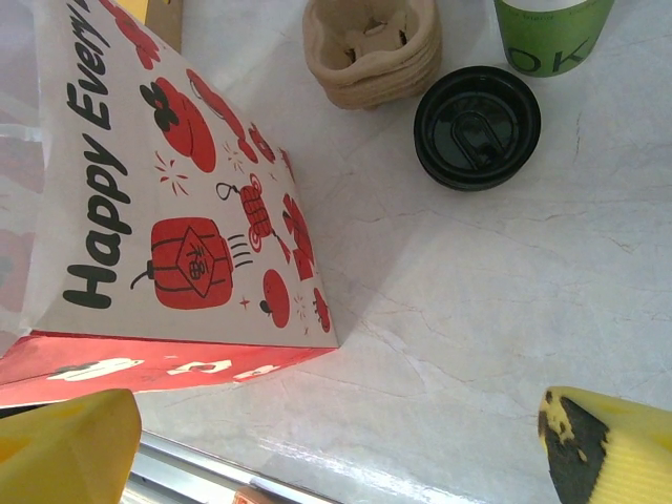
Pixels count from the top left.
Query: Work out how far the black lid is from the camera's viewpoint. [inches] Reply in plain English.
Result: Maybe 12.7 in.
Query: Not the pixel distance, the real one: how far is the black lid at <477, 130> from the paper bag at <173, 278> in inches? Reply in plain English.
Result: Around 10.1 in.
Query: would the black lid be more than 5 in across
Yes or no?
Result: no
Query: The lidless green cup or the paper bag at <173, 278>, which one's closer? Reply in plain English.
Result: the paper bag
